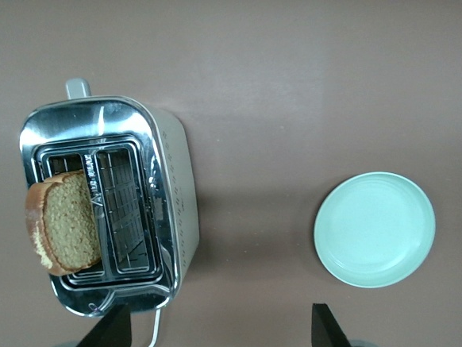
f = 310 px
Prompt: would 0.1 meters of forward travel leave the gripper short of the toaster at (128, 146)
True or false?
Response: true

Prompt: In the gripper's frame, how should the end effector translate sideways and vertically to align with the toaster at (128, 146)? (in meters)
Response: 0.108 meters left; 0.098 meters up

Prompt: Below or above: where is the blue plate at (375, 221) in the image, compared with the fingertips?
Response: above

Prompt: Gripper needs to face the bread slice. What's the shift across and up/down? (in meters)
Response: 0.176 meters left; 0.022 meters up

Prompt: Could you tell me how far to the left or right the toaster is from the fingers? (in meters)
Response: 0.108 meters left

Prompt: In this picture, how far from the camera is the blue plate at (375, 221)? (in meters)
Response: 0.519 meters

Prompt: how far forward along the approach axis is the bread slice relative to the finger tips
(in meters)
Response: 0.150 meters

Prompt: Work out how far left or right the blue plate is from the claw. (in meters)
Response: 0.237 meters right

